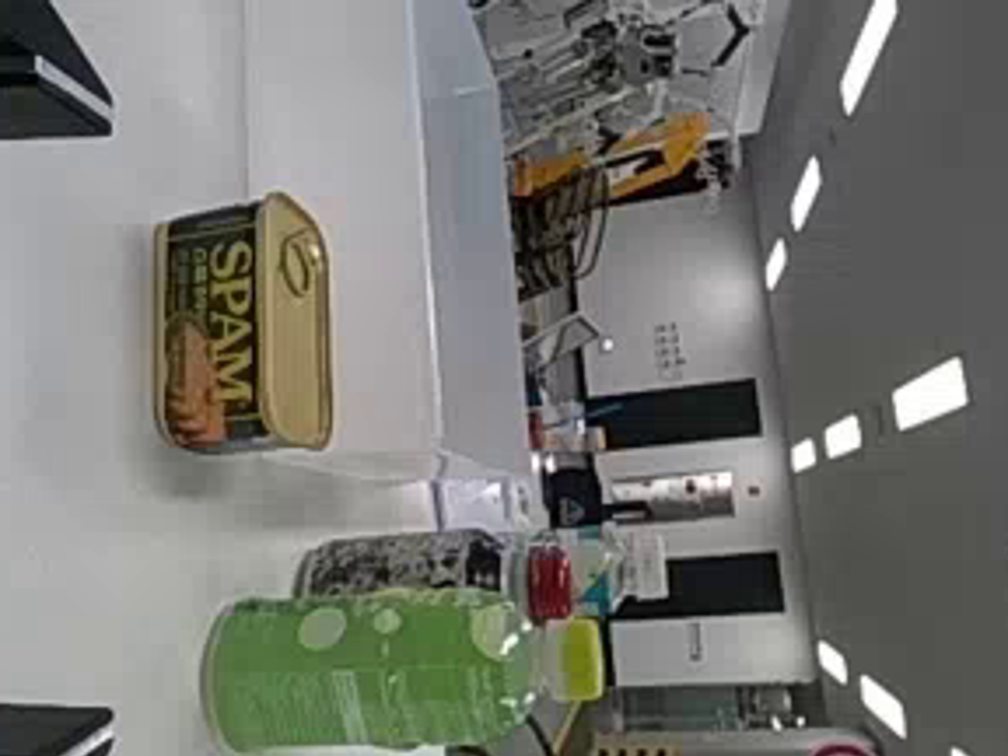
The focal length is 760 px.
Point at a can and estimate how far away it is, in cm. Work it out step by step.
Position in the image: (243, 348)
Edges: (243, 204), (243, 449)
Size in pixels = 449 - 204 = 245 px
Actual size: about 10.1 cm
Depth = focal length * actual size / size in pixels = 760 * 10.1 / 245 = 31.3 cm
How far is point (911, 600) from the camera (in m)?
5.574
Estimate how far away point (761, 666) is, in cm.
911.4
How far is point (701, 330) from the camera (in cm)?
907.7
